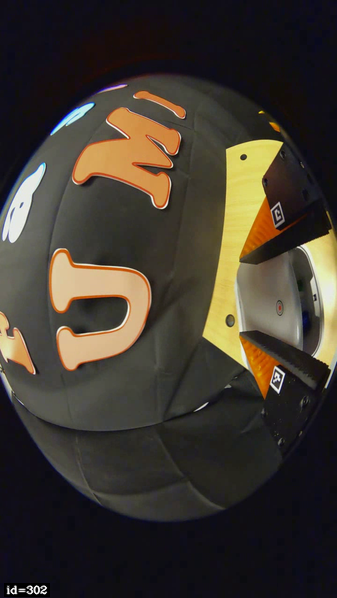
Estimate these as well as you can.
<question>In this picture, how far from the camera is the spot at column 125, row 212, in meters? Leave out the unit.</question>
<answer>0.326</answer>
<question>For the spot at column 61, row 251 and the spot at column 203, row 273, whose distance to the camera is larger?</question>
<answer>spot at column 203, row 273</answer>
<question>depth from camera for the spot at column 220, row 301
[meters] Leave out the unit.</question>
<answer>0.676</answer>
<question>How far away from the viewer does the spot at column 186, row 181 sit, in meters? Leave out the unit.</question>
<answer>0.411</answer>
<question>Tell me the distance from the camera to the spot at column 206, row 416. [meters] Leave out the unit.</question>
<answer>0.559</answer>
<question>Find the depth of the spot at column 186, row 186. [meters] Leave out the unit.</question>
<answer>0.418</answer>
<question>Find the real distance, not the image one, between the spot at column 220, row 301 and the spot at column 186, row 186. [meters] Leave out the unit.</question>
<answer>0.522</answer>
